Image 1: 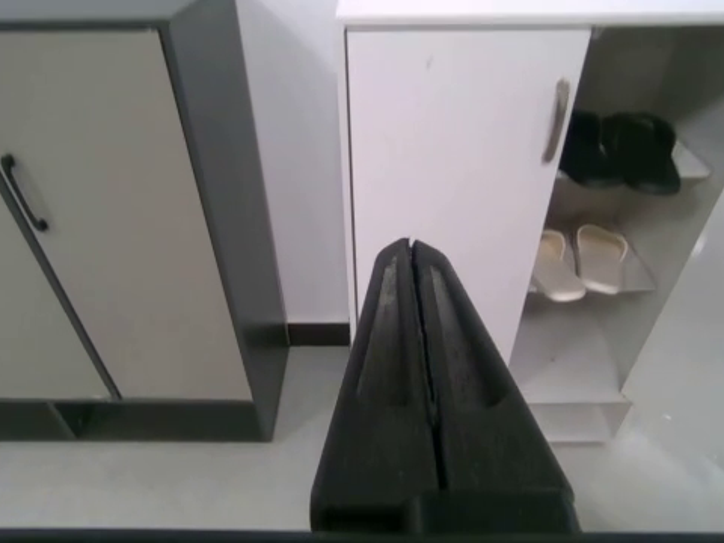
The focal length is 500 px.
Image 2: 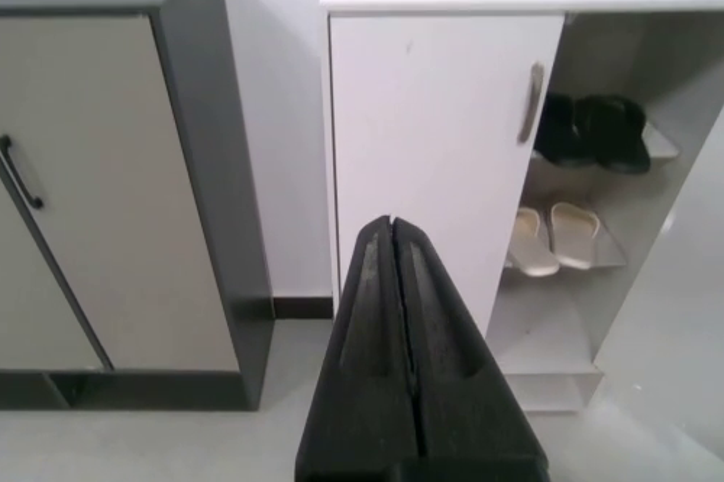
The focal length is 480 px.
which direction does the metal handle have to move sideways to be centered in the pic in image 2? Right
